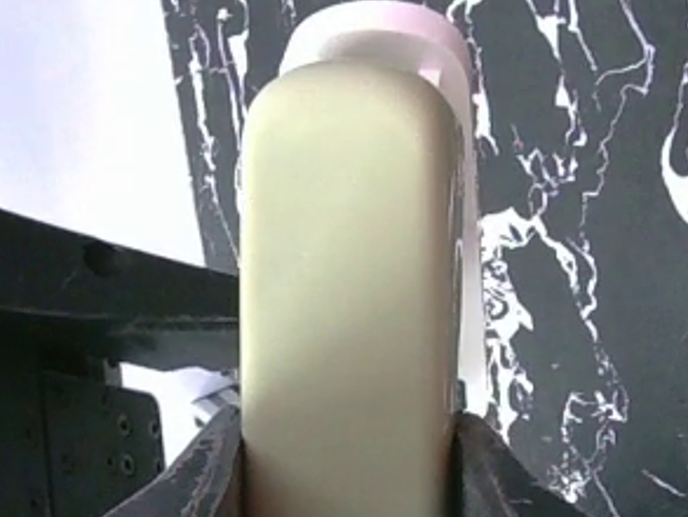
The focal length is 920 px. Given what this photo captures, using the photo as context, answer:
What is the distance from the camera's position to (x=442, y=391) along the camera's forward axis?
0.115 metres

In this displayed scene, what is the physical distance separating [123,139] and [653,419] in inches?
13.86

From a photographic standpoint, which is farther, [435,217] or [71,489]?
[71,489]

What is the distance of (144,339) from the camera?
19.7 centimetres

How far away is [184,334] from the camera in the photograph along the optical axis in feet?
0.650

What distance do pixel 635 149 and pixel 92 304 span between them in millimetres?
160

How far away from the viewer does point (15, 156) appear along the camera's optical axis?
1.638ft

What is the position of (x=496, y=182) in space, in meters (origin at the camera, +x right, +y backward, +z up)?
(0.052, -0.313, 0.026)

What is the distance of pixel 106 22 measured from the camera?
1.655 feet

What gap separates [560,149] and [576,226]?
0.025 metres

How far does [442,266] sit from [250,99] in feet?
1.092

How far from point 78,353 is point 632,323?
0.166m

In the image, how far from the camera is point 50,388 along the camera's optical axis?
0.200 m

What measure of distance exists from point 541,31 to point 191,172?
0.894 feet

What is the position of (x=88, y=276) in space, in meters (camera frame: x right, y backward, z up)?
(-0.050, -0.181, -0.004)

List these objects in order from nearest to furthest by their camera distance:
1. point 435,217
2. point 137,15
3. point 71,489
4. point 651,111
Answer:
point 435,217, point 71,489, point 651,111, point 137,15

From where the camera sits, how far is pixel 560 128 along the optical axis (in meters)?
0.283

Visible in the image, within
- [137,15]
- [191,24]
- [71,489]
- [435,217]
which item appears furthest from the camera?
[137,15]

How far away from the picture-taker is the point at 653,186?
0.259 m

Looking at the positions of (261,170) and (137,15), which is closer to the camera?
(261,170)

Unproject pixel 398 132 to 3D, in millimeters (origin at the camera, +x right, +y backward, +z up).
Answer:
(7, -112, 15)

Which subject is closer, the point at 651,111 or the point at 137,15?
the point at 651,111

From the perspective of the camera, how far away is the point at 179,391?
23.89 inches
